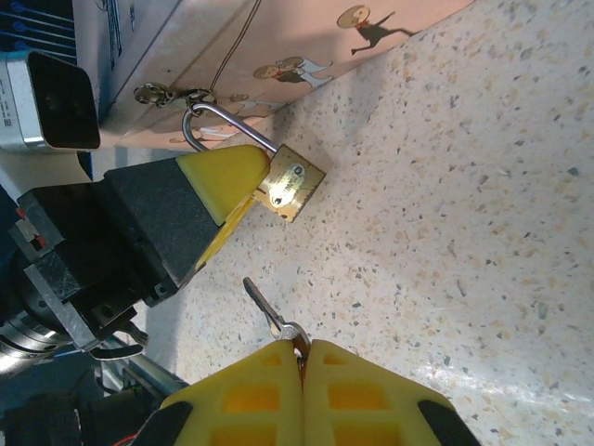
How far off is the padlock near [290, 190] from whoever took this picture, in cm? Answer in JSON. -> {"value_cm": 17.3}
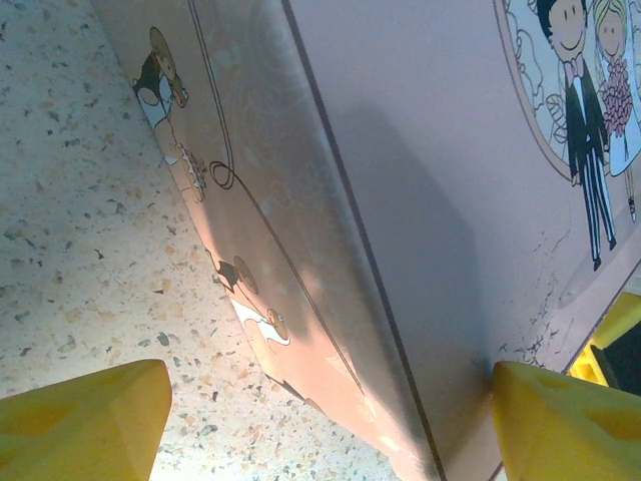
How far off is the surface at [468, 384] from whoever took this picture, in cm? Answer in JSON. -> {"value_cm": 8.7}
